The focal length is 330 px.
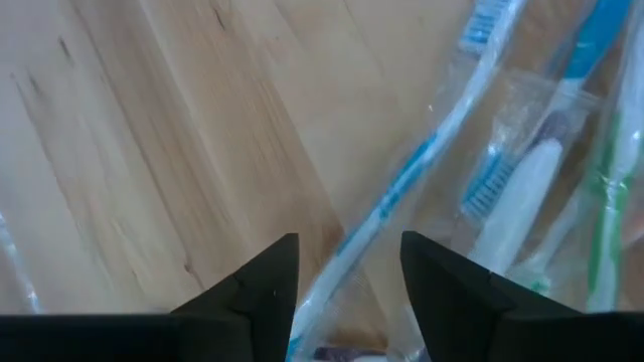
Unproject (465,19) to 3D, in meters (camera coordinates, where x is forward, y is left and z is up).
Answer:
(0.130, -0.057, 0.066)

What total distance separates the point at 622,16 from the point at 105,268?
0.247m

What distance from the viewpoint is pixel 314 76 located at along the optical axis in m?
0.143

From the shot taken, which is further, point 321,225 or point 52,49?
point 52,49

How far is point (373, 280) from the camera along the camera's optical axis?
0.141m

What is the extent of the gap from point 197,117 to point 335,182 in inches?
2.90

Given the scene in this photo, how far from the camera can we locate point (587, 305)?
110 millimetres

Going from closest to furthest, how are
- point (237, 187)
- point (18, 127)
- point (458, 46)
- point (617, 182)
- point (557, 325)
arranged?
1. point (557, 325)
2. point (617, 182)
3. point (458, 46)
4. point (237, 187)
5. point (18, 127)

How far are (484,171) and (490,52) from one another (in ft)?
0.157

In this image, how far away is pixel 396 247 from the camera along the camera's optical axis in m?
0.138

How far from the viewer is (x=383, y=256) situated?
0.458 ft

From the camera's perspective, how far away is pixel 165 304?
0.162 metres

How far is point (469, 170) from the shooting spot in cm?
13.1

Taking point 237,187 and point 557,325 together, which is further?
point 237,187

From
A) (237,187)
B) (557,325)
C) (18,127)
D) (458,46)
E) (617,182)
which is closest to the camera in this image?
(557,325)

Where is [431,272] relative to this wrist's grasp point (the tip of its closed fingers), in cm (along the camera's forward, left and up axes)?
(-2.6, -1.7, -0.4)

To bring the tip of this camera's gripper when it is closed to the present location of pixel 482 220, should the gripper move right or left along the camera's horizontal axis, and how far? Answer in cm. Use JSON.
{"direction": "right", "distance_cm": 4.6}

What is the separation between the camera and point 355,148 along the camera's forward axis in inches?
5.54

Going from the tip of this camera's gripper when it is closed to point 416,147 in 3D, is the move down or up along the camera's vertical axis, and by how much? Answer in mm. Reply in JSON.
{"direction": "up", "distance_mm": 34}

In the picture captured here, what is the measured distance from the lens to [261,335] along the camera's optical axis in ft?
0.201

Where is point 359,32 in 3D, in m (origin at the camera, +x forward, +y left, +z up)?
(0.139, -0.015, 0.065)

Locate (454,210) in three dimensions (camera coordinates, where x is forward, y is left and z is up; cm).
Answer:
(13.3, -5.3, -1.1)

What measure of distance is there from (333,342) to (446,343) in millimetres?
80

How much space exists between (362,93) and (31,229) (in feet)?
0.632

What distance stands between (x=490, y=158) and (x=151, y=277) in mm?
166

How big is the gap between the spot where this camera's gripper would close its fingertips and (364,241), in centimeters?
3.2

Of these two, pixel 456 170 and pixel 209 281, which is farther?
pixel 209 281
